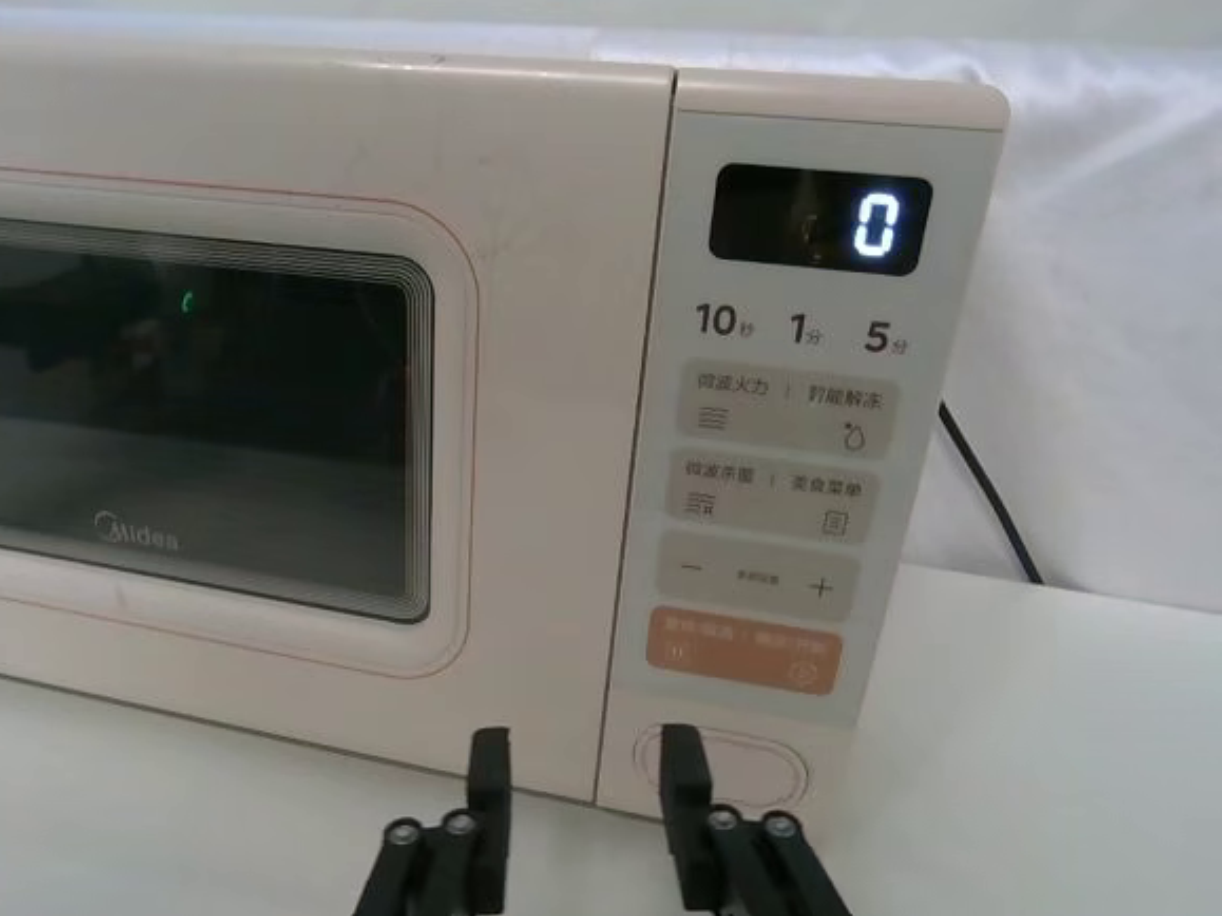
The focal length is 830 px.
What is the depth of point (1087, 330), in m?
0.461
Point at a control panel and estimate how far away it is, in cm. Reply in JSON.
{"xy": [798, 463], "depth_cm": 23.7}
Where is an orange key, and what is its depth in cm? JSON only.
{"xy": [743, 653], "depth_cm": 26.3}
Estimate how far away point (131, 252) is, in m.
0.262
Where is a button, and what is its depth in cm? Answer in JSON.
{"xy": [731, 771], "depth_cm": 28.0}
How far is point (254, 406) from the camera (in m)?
0.276
